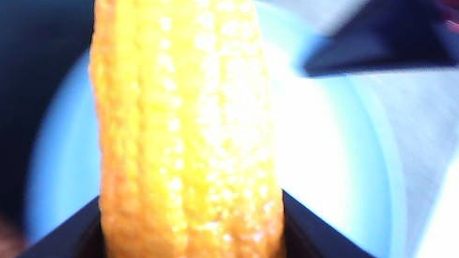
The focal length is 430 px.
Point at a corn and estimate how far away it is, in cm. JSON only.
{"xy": [182, 124], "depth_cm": 8.3}
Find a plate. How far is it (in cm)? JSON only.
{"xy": [328, 170], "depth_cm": 30.3}
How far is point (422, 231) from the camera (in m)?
0.359
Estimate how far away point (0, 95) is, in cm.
27.3
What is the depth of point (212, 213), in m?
0.082
